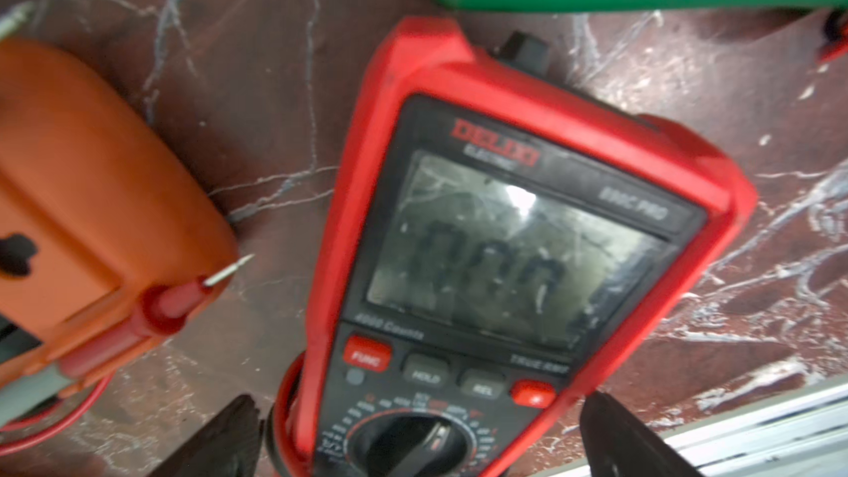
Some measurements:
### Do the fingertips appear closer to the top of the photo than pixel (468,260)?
No.

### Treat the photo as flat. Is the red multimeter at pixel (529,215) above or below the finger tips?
The red multimeter at pixel (529,215) appears above the finger tips in the photo.

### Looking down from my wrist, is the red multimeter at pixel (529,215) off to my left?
no

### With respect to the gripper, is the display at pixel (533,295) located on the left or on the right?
Right for the display at pixel (533,295).

